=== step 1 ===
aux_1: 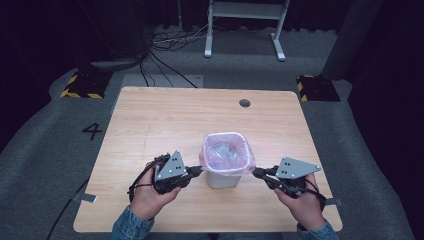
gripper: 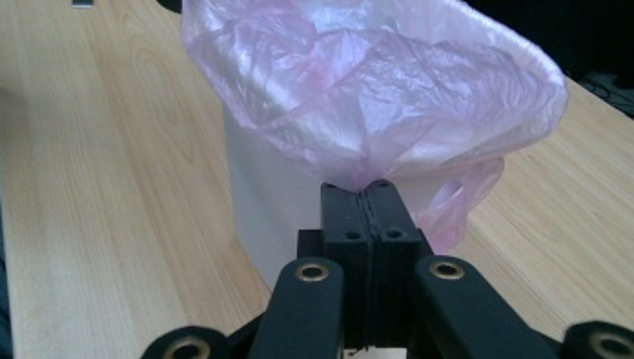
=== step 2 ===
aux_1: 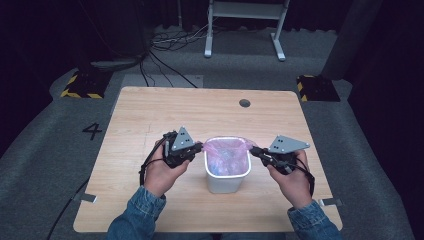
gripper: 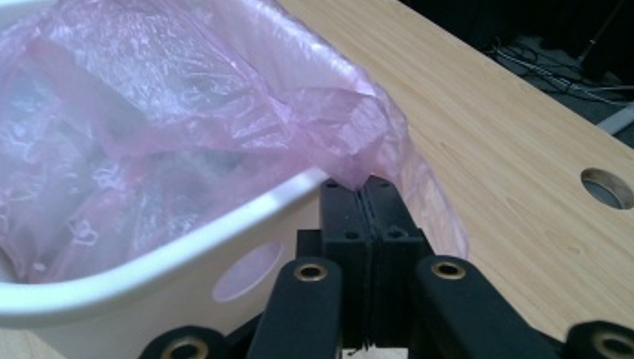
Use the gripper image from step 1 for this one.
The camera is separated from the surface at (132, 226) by twenty-seven centimetres.
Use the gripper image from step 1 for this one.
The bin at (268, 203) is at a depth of nineteen centimetres.
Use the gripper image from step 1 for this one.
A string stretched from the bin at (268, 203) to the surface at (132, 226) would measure thirteen centimetres.
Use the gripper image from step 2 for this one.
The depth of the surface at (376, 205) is nine centimetres.
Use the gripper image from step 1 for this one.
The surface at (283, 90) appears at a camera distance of thirteen centimetres.
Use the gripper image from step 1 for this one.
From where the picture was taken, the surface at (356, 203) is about ten centimetres away.
